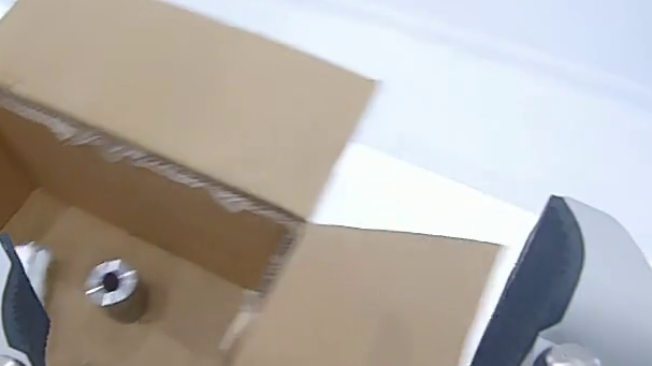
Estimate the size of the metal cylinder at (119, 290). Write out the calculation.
Actual size ≈ 5.5 cm
Edges: (94, 269), (145, 312)
Size in pixels = √((145 - 94)² + (312 - 269)²) = 67 px
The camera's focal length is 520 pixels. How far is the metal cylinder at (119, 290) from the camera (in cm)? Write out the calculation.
Depth = focal length · actual size / size in pixels = 520 · 5.5 / 67 = 42.7 cm
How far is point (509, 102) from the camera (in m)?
1.386
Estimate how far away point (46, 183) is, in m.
0.482
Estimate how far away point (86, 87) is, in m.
0.365
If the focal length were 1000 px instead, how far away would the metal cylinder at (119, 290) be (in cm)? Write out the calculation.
Depth = focal length · actual size / size in pixels = 1000 · 5.5 / 67 = 82.1 cm
